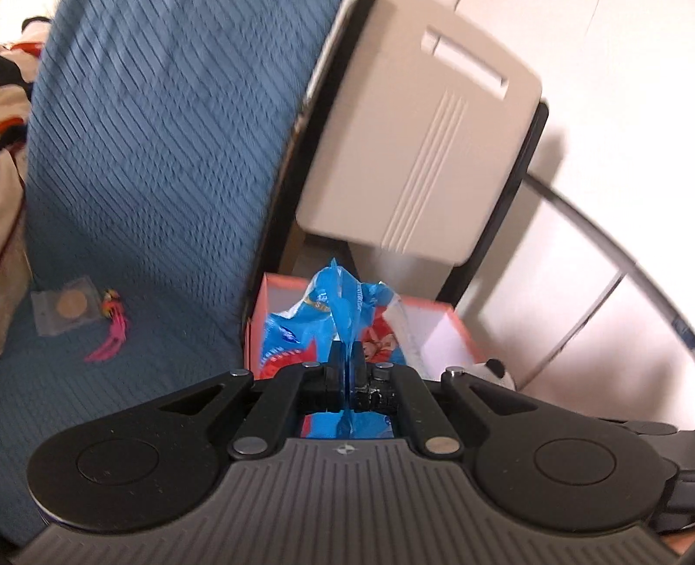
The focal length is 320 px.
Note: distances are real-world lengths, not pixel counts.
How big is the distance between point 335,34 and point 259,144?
0.153 m

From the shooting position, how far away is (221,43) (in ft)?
0.850

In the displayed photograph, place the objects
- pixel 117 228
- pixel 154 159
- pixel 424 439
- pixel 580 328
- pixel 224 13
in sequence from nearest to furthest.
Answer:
pixel 424 439
pixel 224 13
pixel 154 159
pixel 117 228
pixel 580 328

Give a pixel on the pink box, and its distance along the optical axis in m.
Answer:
(461,330), 0.474 m

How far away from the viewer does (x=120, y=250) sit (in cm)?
35.8

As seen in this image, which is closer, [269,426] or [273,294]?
[269,426]

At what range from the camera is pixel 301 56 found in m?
0.281

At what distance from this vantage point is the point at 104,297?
0.369m

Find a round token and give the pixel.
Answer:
(65, 304)

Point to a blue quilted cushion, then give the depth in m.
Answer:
(165,143), 0.302 m

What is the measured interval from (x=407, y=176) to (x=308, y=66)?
0.614 feet

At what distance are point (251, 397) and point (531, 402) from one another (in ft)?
0.256

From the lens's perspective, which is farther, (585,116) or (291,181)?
(585,116)

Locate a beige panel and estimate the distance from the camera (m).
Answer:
[417, 143], 0.379 m

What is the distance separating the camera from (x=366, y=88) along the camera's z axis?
1.069 ft

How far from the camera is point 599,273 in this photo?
1.258 ft

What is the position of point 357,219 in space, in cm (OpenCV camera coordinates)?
(1.3, -7.1, 41.6)

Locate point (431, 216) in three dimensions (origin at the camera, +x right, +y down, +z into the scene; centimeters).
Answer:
(12.0, -8.1, 44.5)

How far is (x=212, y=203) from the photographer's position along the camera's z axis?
353 millimetres

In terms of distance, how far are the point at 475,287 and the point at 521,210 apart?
193mm

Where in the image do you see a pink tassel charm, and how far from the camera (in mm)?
[113, 330], 343 mm

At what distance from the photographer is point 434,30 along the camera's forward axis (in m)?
0.302
